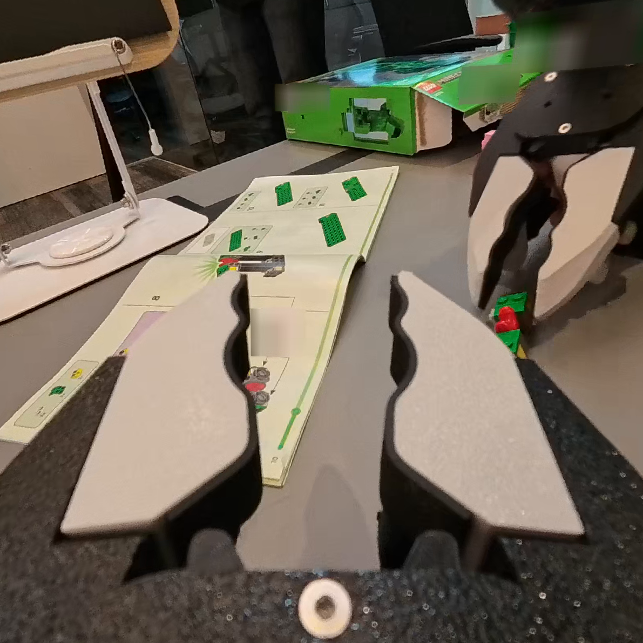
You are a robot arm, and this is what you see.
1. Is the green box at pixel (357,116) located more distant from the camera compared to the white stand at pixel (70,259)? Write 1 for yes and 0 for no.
1
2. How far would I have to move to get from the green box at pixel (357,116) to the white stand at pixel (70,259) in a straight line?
It comes to 37.1 centimetres.
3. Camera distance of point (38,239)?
About 50.1 centimetres from the camera.
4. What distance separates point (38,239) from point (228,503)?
Somewhere around 54.6 centimetres.
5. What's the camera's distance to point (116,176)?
It's 166.8 centimetres away.
